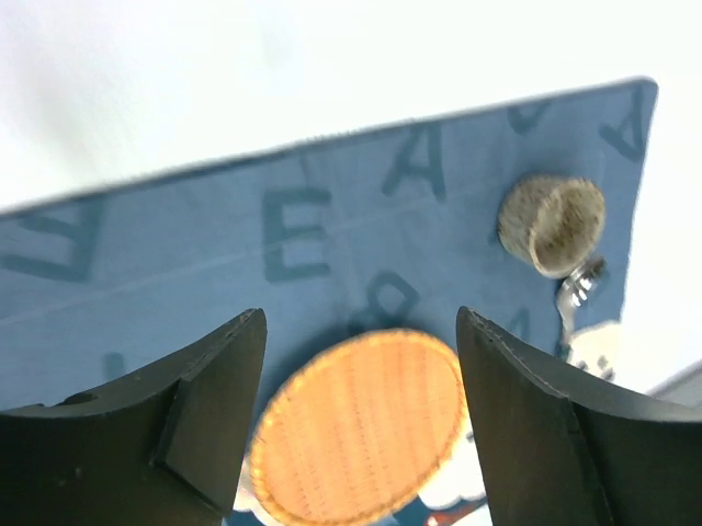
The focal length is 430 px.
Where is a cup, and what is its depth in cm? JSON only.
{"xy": [564, 240], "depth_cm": 34.4}
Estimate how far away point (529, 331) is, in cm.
38.1
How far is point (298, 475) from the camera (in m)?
0.33
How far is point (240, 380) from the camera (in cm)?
12.0
